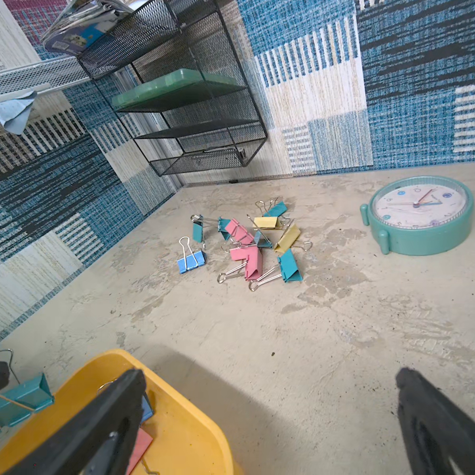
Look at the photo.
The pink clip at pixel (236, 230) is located 39.6 centimetres from the end effector's fingertips.
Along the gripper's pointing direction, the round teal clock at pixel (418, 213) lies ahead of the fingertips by 26.8 centimetres.
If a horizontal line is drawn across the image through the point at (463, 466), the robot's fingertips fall above it.
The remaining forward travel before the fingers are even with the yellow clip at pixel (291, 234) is 34.6 centimetres.
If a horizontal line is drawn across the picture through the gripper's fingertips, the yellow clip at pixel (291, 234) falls above it.
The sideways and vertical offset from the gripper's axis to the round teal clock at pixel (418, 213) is 19.4 centimetres to the right and 4.6 centimetres down.
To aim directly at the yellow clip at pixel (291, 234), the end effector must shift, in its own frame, down.
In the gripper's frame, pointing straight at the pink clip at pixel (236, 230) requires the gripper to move down.
